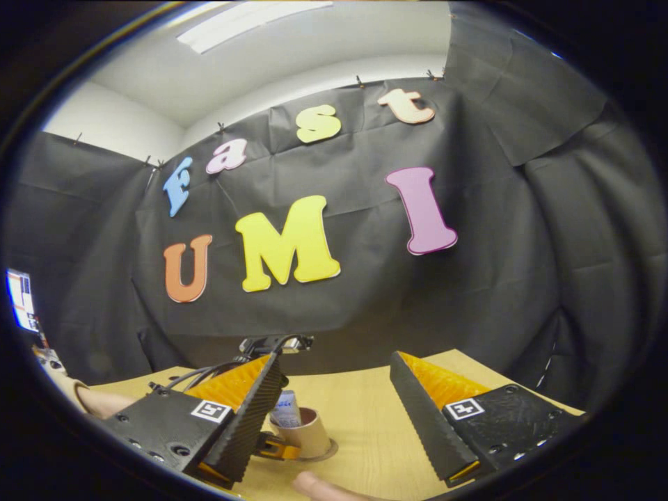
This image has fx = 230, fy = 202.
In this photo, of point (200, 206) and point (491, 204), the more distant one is point (200, 206).
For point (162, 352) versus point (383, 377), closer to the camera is point (383, 377).
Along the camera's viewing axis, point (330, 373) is 24.3 inches out.
